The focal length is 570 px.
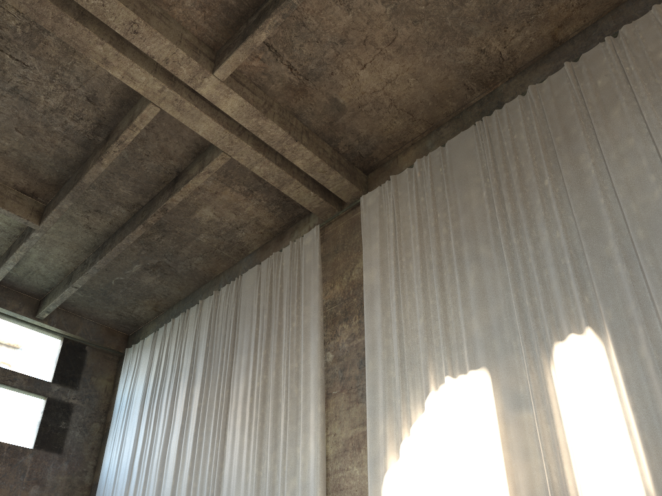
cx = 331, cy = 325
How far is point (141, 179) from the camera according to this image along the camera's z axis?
11239 mm

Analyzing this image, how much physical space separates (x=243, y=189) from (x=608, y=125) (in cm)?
676

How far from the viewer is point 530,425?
6.64 metres

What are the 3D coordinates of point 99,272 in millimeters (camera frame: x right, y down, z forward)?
(-5661, -1288, 13916)

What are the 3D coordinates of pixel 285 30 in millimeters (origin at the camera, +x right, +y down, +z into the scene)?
(-690, -4456, 8601)

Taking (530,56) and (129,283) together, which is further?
(129,283)

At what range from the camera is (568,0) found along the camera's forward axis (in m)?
8.21

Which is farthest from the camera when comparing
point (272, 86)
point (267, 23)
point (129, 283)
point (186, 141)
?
point (129, 283)

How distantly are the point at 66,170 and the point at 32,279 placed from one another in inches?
171

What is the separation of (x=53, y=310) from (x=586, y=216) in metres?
13.3

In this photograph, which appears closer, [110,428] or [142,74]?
[142,74]

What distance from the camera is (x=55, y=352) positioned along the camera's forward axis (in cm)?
4083

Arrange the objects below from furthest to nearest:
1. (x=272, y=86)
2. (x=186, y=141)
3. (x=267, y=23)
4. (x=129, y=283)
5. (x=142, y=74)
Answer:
(x=129, y=283) → (x=186, y=141) → (x=272, y=86) → (x=142, y=74) → (x=267, y=23)

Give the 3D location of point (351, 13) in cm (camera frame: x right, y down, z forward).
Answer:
(30, -460, 837)

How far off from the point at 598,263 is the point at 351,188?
519 centimetres

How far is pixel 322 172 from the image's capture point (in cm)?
1034

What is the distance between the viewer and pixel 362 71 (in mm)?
9191

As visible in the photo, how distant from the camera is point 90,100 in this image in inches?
381

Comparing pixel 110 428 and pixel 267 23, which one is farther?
pixel 110 428

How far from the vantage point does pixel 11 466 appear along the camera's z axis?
1337cm

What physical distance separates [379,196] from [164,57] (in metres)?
4.18

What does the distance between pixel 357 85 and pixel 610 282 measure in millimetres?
5285

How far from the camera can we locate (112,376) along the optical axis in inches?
634
